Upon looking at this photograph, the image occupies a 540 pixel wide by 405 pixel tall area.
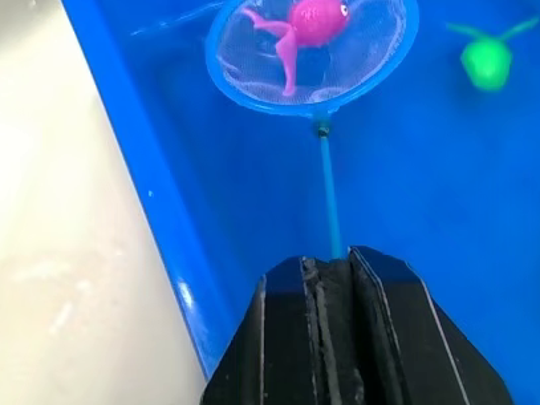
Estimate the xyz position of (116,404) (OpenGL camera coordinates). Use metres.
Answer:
(-0.056, -0.073, -0.186)

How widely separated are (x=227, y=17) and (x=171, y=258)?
0.297 feet

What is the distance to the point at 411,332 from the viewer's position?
0.063 metres

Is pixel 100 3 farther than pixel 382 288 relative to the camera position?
Yes

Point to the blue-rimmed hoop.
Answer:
(311, 31)

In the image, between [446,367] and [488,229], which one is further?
[488,229]

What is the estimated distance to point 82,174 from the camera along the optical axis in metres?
0.241

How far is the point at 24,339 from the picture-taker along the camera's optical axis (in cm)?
20.6

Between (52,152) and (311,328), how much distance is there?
0.716 feet

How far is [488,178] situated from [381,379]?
0.148 m

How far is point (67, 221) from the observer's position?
0.231m

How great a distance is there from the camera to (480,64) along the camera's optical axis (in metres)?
0.199

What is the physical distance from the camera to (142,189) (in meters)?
0.162

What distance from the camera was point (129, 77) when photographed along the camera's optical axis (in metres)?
0.187

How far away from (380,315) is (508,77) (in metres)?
0.175

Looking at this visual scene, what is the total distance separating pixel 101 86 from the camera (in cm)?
18.5

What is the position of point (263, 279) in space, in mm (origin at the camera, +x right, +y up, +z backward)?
(-1, -12, -78)

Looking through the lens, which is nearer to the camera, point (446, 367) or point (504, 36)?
point (446, 367)
